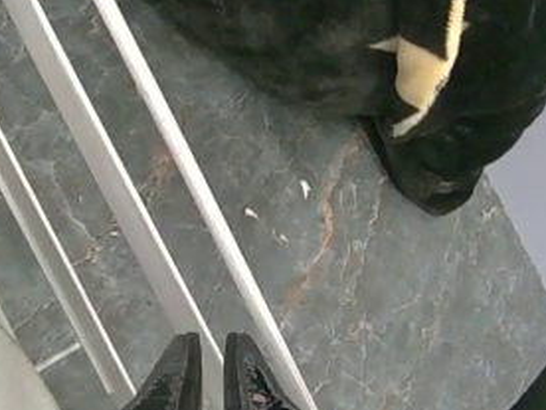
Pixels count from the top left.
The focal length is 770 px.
the spot at pixel (323, 254) compared to the spot at pixel (16, 302), nearer ... spot at pixel (16, 302)
depth of the spot at pixel (260, 246) (mm) ... 407
the spot at pixel (109, 260) / the spot at pixel (515, 375) distance (mm) ... 311
the spot at pixel (109, 260) distance to camera (mm) ... 344
the spot at pixel (487, 68) camera distance (mm) ... 383
straight-line distance the spot at pixel (260, 246) to the spot at pixel (323, 254) (mm) ... 47
camera range to the spot at pixel (151, 367) (mm) ... 340
